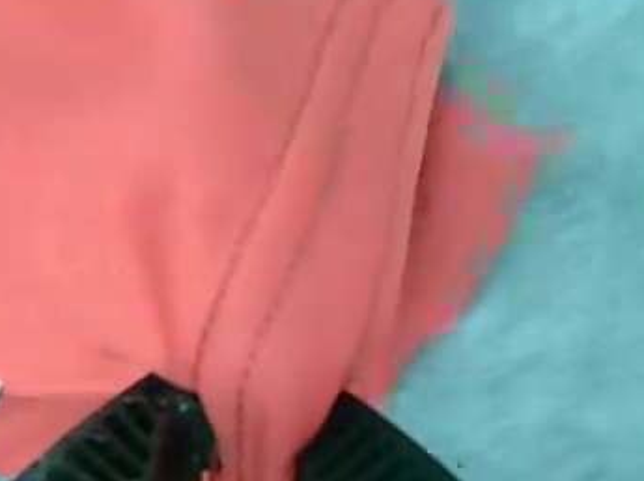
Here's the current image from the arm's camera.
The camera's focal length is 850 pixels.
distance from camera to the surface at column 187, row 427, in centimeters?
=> In camera coordinates, the surface at column 187, row 427 has a depth of 12.2cm.
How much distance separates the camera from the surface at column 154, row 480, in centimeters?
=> Along the camera's viewing axis, the surface at column 154, row 480 is 10.3cm out.
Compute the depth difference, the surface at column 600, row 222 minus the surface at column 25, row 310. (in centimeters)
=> The surface at column 600, row 222 is farther from the camera than the surface at column 25, row 310 by 3.5cm.
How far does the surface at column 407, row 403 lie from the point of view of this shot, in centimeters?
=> Relative to the camera, the surface at column 407, row 403 sits at a depth of 22.3cm.
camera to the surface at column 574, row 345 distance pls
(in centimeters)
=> The depth of the surface at column 574, row 345 is 22.2cm.
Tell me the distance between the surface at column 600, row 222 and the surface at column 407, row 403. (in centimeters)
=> The distance separating the surface at column 600, row 222 and the surface at column 407, row 403 is roughly 6.7cm.
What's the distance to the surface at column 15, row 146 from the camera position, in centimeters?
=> The surface at column 15, row 146 sits 17.9cm from the camera.
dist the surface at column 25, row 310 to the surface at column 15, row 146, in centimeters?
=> distance from the surface at column 25, row 310 to the surface at column 15, row 146 is roughly 3.5cm
